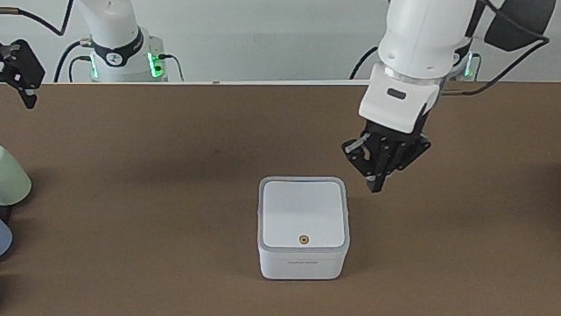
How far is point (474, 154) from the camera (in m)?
1.125
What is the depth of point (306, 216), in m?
0.887
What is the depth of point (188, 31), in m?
1.897
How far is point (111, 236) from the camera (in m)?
0.995
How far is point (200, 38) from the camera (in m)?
1.918
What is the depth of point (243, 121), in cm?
117.3
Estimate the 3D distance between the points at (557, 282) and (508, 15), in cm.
56.6
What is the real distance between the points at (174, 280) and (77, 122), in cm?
44.8
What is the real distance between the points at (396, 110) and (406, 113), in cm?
1.2
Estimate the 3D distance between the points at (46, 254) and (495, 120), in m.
0.955
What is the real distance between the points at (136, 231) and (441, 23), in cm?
68.3
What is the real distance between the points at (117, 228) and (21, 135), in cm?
33.0
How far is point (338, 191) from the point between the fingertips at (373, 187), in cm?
13.6
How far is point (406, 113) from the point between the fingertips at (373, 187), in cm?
21.9
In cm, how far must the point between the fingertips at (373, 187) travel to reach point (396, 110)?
22.0
